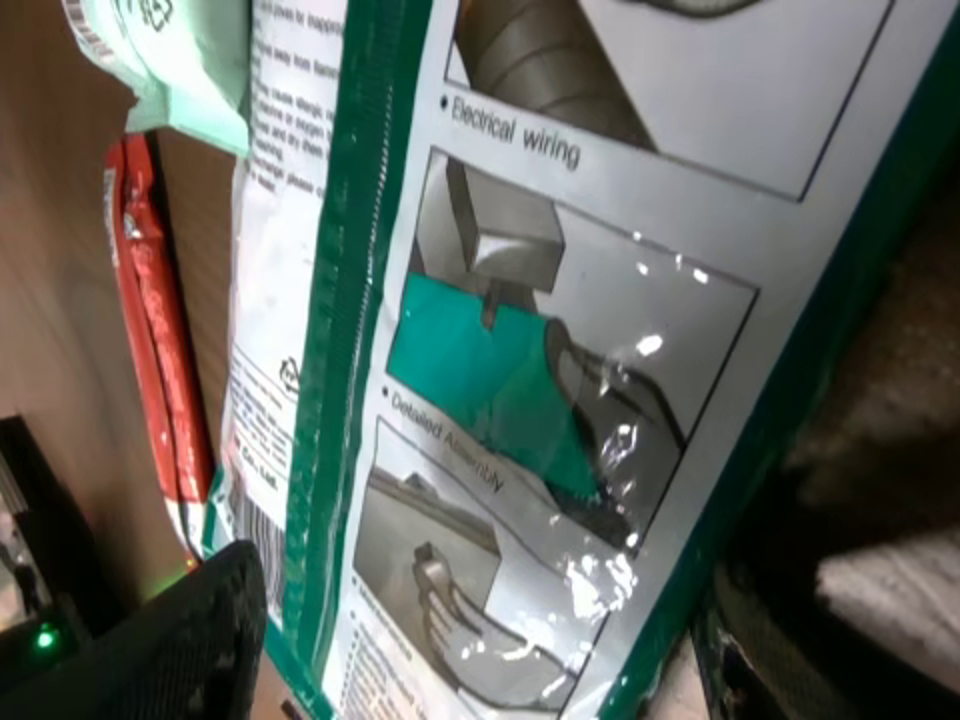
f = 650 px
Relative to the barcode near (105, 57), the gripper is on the right.
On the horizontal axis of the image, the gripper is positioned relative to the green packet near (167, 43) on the right.
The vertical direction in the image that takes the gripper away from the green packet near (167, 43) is down.
